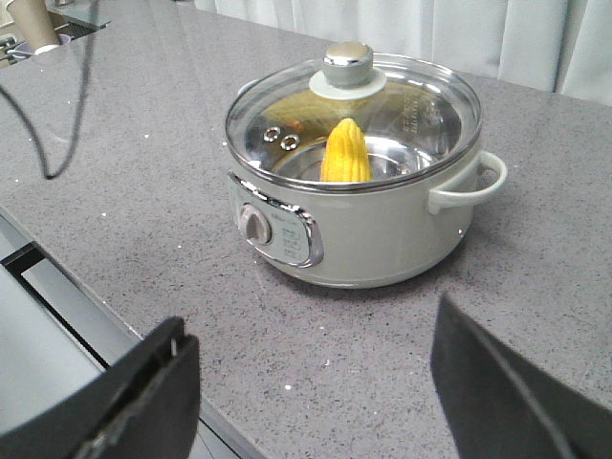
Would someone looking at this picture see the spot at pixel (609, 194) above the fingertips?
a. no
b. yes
b
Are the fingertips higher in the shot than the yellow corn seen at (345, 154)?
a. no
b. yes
a
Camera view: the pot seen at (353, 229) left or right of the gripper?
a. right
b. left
a
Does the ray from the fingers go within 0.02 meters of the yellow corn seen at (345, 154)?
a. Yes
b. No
b
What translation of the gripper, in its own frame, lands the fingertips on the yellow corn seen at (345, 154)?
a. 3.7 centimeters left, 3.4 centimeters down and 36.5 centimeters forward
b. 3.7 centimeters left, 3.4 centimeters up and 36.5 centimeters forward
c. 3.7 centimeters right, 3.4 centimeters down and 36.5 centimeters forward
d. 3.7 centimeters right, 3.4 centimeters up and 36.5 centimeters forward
c
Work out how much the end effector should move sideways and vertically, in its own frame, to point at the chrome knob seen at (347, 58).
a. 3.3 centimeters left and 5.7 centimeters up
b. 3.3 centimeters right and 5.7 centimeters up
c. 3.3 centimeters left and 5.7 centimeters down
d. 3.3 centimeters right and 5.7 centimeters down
b
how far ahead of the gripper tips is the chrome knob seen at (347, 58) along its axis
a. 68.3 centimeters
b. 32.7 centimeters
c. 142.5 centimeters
b
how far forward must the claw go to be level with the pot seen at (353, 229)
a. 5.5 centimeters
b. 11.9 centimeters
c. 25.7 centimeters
c
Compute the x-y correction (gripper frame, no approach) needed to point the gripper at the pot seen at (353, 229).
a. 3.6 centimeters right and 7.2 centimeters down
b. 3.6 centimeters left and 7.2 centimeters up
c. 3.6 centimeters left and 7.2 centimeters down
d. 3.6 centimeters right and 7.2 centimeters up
a
